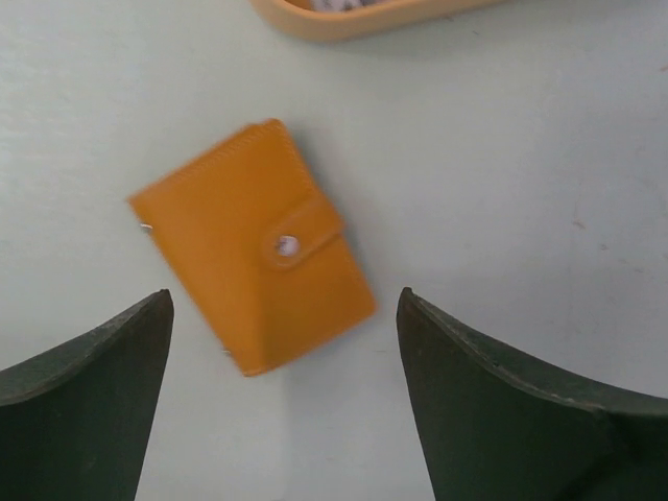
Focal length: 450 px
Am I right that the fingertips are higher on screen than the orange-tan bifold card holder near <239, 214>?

no

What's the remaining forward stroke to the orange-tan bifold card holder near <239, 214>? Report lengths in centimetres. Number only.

5.6

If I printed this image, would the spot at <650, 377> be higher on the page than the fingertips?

no

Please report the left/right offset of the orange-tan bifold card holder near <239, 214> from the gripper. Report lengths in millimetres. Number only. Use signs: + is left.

+19

